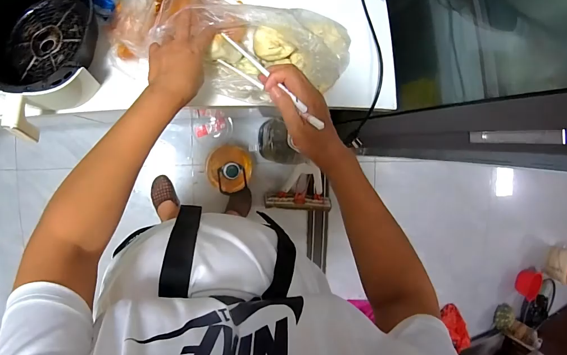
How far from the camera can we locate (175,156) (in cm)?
131.3

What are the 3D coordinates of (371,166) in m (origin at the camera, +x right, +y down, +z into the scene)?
(0.407, -0.048, 1.561)

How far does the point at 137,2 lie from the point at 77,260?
0.386 meters

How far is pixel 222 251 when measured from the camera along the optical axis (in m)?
0.372

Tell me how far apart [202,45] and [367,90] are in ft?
1.133

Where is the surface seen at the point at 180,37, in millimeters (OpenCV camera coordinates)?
(-139, -196, 440)

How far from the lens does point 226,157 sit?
115.4cm

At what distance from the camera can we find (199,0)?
49.1 centimetres

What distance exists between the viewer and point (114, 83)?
0.540 metres

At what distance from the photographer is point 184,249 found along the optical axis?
0.367 metres

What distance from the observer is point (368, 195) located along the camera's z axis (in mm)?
433

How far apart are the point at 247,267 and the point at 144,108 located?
0.216 metres

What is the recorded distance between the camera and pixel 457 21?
0.692 m

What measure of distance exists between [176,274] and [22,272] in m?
0.158

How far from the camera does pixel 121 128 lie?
1.160 ft

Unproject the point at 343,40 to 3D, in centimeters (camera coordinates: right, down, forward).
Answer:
(10.9, -23.2, 55.7)
